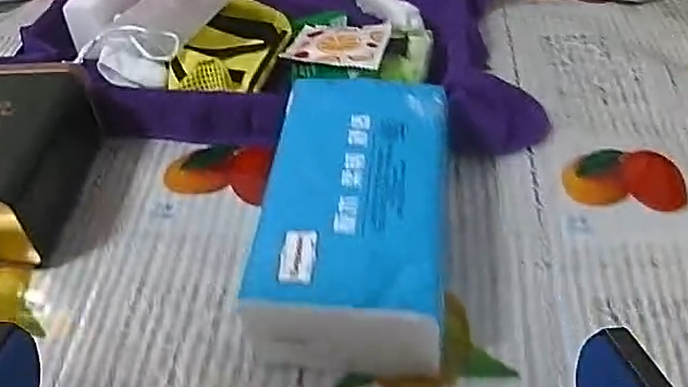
Q1. Is the blue tissue pack's width under 1 inch? Format: JSON
A1. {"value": false}

Q2. Distance from the blue tissue pack at (346, 258) to the dark box at (1, 184), in inches? Format: JSON
A2. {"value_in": 7.5}

Q3. In this image, which is closer: the blue tissue pack or the dark box? Format: JSON
A3. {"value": "blue tissue pack"}

